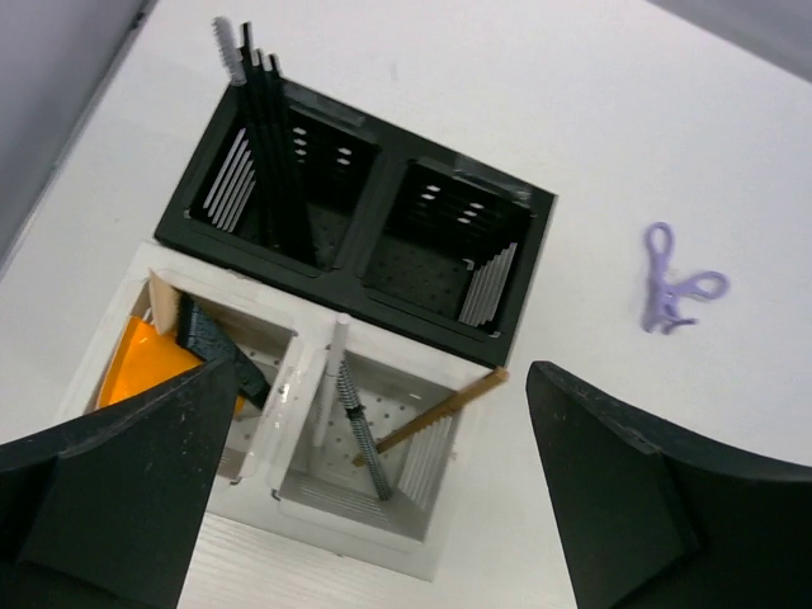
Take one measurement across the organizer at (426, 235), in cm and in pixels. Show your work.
Real size: about 18.4 cm
Opposite edges: (195, 151), (531, 278)
Size in the image = sqrt((531 - 195)^2 + (278 - 151)^2) = 359 px
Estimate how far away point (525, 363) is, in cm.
39.3
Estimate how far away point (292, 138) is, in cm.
26.5
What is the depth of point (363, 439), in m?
0.28
